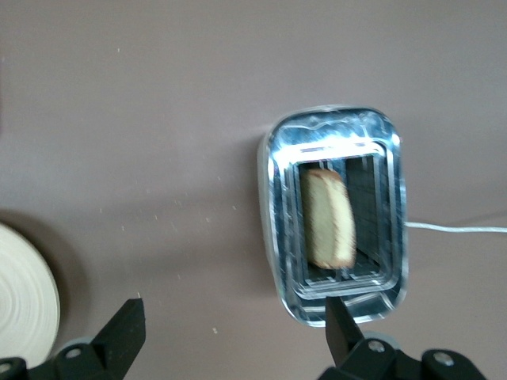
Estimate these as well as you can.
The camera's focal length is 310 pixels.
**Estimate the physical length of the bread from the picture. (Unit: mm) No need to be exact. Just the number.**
107

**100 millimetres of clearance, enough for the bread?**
Yes

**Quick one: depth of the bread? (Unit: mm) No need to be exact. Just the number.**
325

